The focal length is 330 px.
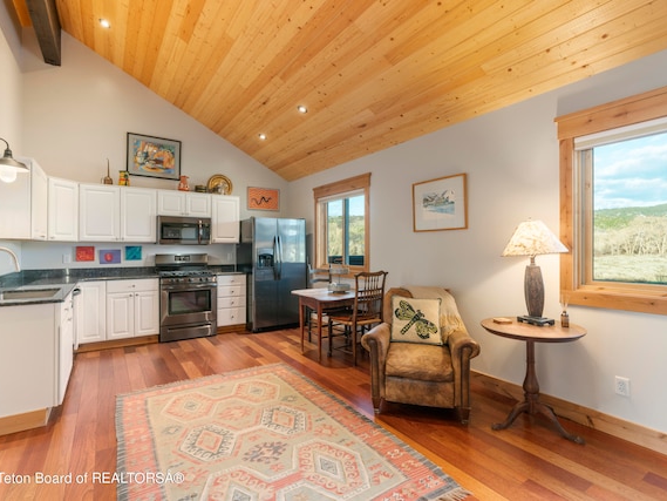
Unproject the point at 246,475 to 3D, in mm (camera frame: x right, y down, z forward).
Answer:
(-490, 1265, 1846)

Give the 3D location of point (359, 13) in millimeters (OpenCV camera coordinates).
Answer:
(196, -1839, 2577)

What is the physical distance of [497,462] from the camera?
1999mm

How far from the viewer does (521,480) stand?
6.06ft

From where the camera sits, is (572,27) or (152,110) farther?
(152,110)

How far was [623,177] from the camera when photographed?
2.41 metres

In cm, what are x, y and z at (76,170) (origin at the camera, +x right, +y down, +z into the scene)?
(-354, -110, 446)

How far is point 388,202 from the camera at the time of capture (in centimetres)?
417

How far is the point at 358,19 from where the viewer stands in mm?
2634

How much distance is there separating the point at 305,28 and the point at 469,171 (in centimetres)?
198

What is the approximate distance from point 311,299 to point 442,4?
2.94 m

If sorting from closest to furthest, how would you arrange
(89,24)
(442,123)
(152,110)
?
(442,123), (89,24), (152,110)

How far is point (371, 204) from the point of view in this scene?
445cm

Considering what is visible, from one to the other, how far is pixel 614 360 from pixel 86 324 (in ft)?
17.5

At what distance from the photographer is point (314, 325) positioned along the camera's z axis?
5189mm

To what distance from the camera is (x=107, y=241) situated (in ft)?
14.5

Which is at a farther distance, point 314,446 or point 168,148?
point 168,148

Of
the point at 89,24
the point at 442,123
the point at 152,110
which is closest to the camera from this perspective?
the point at 442,123

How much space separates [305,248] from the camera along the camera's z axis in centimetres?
555

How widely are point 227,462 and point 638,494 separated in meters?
2.21

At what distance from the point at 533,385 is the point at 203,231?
4.48 metres

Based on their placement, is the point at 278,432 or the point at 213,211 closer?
the point at 278,432

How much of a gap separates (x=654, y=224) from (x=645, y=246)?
0.16 m
